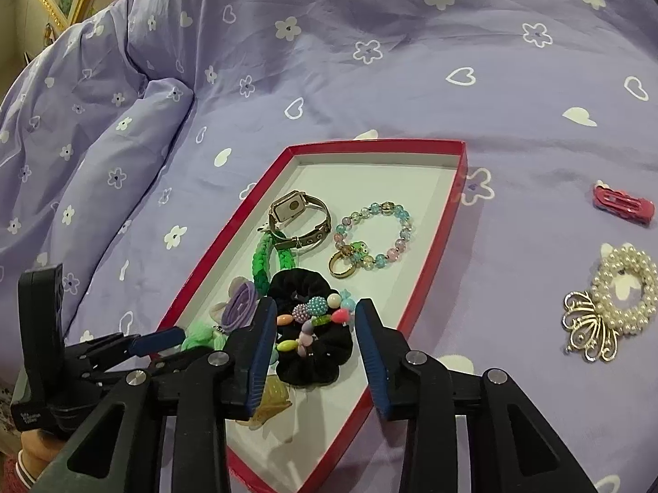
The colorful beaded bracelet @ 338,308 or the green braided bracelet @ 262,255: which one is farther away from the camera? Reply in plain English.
The green braided bracelet is further.
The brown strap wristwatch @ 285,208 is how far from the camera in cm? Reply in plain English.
The camera is 27.6 centimetres from the brown strap wristwatch @ 285,208.
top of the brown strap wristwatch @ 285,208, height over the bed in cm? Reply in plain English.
It reaches 1.6 centimetres.
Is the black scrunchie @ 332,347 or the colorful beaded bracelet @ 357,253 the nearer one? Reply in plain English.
The black scrunchie is in front.
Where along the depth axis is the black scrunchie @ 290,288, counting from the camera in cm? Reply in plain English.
I'd say 20.3 centimetres.
